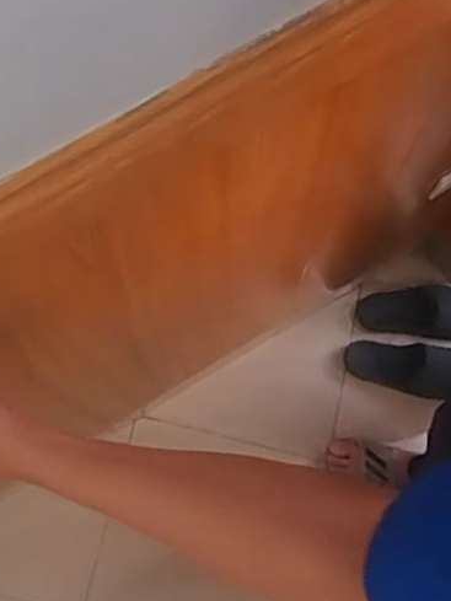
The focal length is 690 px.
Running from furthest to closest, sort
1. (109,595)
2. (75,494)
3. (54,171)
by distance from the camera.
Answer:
(109,595)
(75,494)
(54,171)

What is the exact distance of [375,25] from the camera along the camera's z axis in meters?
0.47

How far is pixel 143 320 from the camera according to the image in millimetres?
804

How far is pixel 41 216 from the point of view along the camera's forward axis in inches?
17.25

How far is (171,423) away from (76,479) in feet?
3.21

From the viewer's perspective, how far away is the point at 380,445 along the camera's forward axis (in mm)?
1390

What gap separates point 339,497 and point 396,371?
0.98 meters

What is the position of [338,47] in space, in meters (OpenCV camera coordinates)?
(0.077, -0.173, 0.472)

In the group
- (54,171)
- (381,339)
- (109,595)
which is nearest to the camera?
(54,171)

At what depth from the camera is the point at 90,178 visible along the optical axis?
0.43 metres

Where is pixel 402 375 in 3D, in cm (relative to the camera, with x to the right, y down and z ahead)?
(34.4, 14.5, 138.0)

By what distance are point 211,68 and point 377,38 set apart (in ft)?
0.46

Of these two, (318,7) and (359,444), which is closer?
(318,7)

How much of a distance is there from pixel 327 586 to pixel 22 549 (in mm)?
1056

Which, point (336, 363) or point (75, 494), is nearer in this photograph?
point (75, 494)

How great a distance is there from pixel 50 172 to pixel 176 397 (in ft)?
3.48

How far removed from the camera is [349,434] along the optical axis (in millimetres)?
1396

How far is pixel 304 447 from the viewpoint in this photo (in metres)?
1.44

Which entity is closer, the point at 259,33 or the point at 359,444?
the point at 259,33

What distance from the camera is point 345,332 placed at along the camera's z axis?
58.35 inches

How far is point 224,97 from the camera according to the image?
44.7 centimetres

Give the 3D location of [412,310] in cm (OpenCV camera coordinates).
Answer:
(38.3, 1.9, 145.5)

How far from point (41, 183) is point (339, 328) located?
3.712 feet
